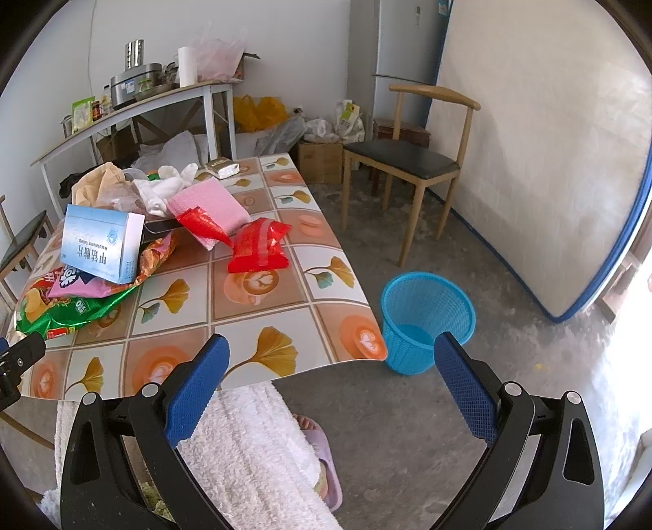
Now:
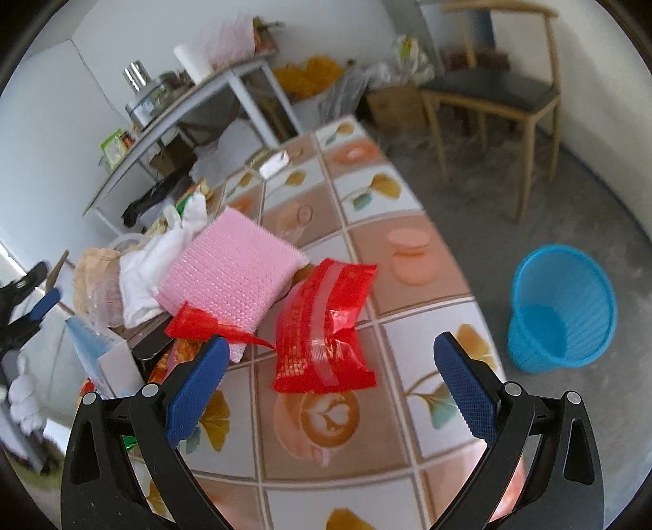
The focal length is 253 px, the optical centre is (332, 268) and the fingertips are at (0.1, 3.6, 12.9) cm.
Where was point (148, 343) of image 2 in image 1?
[156, 225]
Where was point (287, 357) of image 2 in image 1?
[242, 248]
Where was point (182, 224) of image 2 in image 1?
[180, 177]
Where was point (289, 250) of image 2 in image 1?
[243, 210]
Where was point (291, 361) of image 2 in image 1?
[244, 249]
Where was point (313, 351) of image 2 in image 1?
[259, 244]
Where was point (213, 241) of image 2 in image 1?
[206, 188]
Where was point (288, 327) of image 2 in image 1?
[244, 237]
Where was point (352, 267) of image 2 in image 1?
[278, 222]
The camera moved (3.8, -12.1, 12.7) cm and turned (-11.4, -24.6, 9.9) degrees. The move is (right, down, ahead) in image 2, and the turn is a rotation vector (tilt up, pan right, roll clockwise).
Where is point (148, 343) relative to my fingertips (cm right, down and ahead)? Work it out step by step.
Match in image 1: (156, 225)
Lens distortion: too large to triangulate
Depth ≈ 13.6 cm
Right of the camera ≈ -12.8 cm
Down from the camera ≈ 5.2 cm
Offset = (right, down, depth) - fingertips = (-12.8, 5.2, 13.6) - (0.1, 3.6, 12.9) = (-12.9, 1.6, 0.7) cm
Would the fingertips close on that exact spot? no
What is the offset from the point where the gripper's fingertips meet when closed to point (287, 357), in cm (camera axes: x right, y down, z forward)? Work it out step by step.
Match in image 1: (242, 248)
Lens distortion: small
With the camera's turn undone = (242, 248) rotated by (11.4, 24.6, -9.9) degrees = (347, 204)
Parallax in y = 204 - 357 = -153 px
Pixels from centre = 204 - 268 = -64 px
Depth = (focal length * move down - pixels from centre * move ahead) / parallax = (253 * (-12.1) - (-64) * 12.7) / (-153) = (-3061.3 - (-812.8)) / (-153) = -2248.5 / (-153) = 14.7 cm
Right of the camera ≈ -2.8 cm
Down from the camera ≈ 5.5 cm
Offset = (right, down, depth) - fingertips = (-2.8, 5.5, 14.7) - (0.1, 3.6, 12.9) = (-2.9, 1.9, 1.8) cm
Would the fingertips close on that exact spot? no
